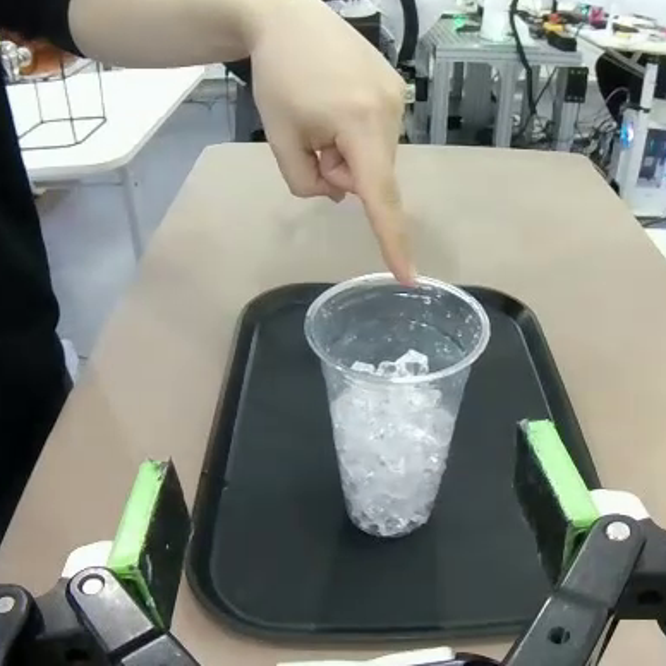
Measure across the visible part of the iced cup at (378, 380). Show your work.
Actual size ≈ 12.8 cm
Endpoints: (343, 490), (410, 286)
Size in the image = √((410 − 343)² + (490 − 286)²) = 215 px
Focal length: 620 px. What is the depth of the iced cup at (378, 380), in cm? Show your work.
Depth = focal length × actual size ÷ size in the image = 620 × 12.8 ÷ 215 = 36.9 cm
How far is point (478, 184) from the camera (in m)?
0.819
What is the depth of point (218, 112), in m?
3.780
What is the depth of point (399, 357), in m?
0.359
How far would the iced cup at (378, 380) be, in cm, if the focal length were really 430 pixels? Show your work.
Depth = focal length × actual size ÷ size in the image = 430 × 12.8 ÷ 215 = 25.6 cm
